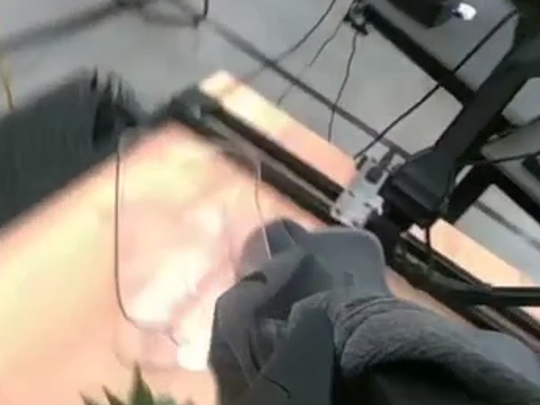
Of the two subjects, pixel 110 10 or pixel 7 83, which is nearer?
pixel 7 83

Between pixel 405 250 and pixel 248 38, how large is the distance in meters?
2.40

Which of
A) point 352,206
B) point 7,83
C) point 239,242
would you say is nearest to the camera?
point 239,242

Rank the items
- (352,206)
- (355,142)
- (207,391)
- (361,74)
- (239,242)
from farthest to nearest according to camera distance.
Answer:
(361,74) → (355,142) → (352,206) → (239,242) → (207,391)

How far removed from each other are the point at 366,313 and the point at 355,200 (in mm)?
703

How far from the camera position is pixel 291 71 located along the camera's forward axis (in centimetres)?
282.8

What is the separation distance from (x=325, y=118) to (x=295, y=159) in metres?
1.85

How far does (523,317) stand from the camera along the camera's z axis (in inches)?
29.89

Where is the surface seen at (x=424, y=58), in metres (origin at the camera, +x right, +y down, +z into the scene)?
(0.314, -0.290, 1.046)

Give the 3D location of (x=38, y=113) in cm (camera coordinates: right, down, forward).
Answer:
(-48.8, -18.5, 109.8)

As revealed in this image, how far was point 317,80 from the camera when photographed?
286.1 cm

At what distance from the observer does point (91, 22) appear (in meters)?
2.51

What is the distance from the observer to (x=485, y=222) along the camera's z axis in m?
2.55

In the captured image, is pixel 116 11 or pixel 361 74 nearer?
pixel 116 11

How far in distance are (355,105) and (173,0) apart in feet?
3.86

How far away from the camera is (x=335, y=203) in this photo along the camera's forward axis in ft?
2.59

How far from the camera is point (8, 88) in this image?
2012 mm

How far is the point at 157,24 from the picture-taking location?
106.89 inches

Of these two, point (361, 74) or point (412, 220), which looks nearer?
point (412, 220)

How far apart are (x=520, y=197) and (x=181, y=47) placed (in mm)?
2053

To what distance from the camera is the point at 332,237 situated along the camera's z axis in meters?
0.67

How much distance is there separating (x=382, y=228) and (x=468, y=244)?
0.21 meters

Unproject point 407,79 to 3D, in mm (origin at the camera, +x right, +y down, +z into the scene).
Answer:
(892, -793, 3335)
